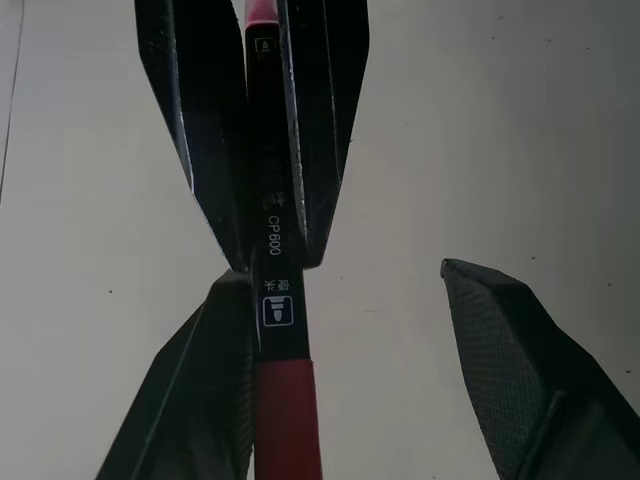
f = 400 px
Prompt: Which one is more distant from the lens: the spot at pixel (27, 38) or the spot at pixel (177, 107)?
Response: the spot at pixel (27, 38)

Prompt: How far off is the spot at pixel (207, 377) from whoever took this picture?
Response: 6.4 centimetres

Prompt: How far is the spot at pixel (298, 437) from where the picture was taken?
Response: 7.0 centimetres

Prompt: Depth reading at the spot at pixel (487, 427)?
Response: 7.5 centimetres

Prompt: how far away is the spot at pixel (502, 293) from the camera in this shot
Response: 7.2 centimetres

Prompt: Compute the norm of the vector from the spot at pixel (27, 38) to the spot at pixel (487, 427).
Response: 41.0 centimetres

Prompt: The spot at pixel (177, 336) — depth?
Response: 7.6 centimetres

